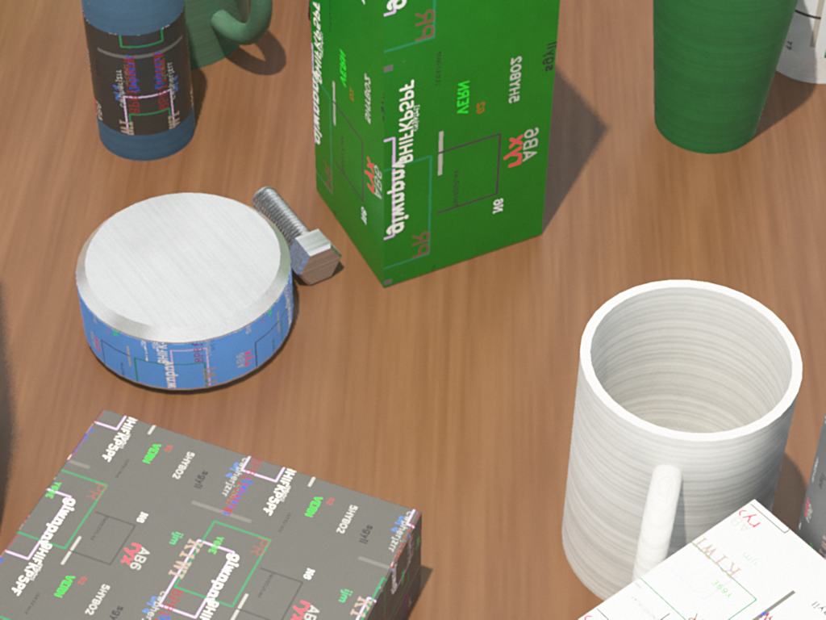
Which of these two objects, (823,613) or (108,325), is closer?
(823,613)

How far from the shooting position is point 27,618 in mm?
638

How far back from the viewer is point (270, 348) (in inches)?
30.42

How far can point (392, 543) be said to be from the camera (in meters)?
0.662

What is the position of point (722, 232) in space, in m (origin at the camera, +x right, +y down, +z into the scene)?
(0.133, -0.033, 0.837)

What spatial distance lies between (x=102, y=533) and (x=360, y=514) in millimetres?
88

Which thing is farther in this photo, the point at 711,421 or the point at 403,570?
the point at 711,421

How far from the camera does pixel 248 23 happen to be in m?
0.875

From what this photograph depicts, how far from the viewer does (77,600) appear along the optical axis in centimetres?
64.4

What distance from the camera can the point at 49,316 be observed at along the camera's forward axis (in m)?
0.796

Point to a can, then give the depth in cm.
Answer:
[185, 291], 75.8 cm

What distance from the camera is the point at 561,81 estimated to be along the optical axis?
0.908m

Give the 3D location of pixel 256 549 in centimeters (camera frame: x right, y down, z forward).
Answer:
(-5.3, 8.1, 66.0)

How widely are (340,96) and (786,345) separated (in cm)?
22.2

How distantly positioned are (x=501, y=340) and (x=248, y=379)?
103 mm

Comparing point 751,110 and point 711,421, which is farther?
point 751,110

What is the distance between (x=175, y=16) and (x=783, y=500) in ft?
1.057

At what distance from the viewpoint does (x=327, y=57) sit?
0.782 metres
